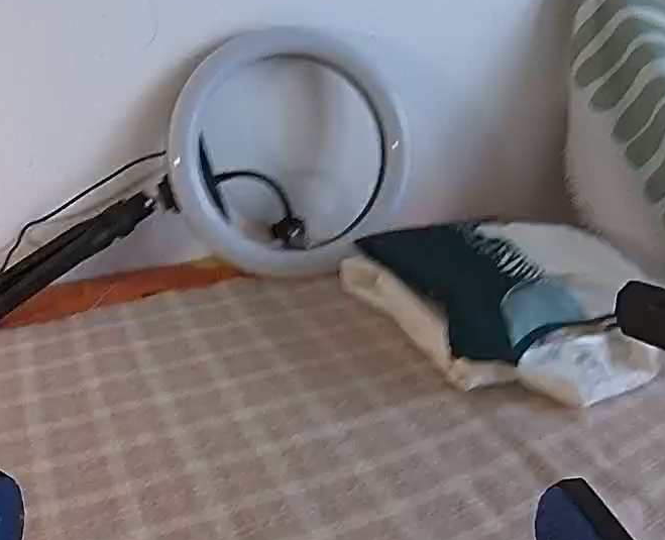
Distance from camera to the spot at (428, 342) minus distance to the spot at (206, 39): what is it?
-7.4 cm.

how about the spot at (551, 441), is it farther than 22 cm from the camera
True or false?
True.

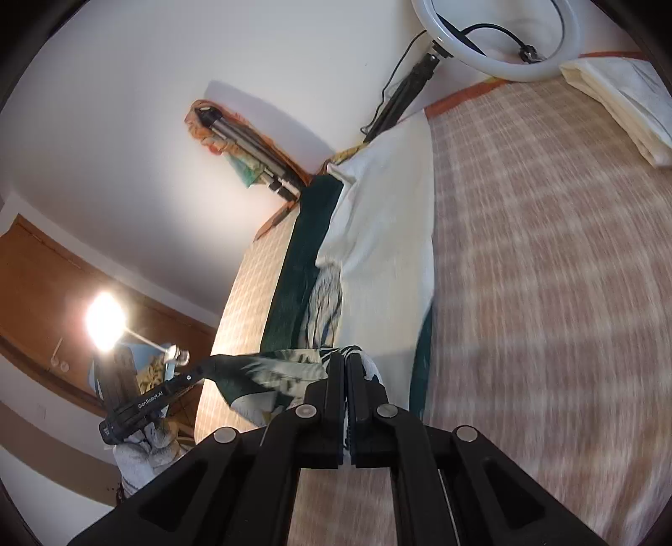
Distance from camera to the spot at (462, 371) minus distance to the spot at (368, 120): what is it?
-29.0 cm.

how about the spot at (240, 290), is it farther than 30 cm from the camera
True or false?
True.

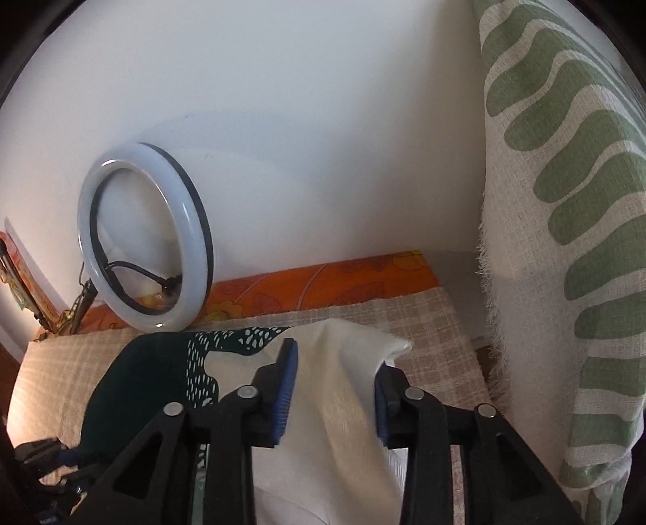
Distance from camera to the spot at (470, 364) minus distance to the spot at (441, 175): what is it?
-7.7 cm.

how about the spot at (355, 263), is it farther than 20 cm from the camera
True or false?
True.

